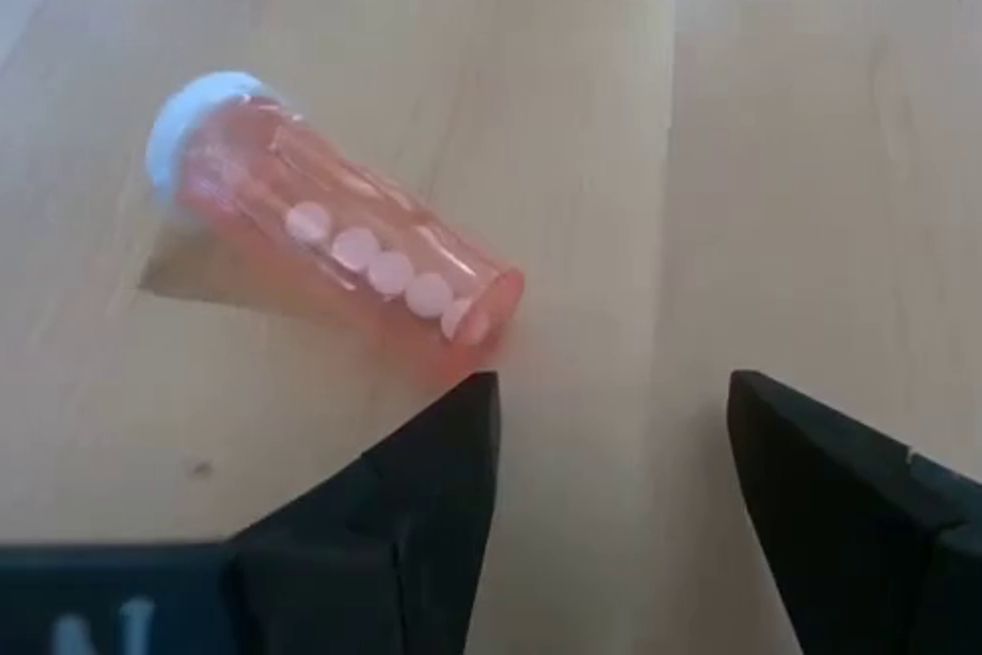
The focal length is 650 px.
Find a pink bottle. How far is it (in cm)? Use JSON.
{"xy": [322, 222], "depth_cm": 11.8}
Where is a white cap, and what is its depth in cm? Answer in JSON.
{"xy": [220, 86], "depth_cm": 11.1}
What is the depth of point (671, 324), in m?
0.12
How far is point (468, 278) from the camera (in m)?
0.12
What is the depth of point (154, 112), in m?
0.14
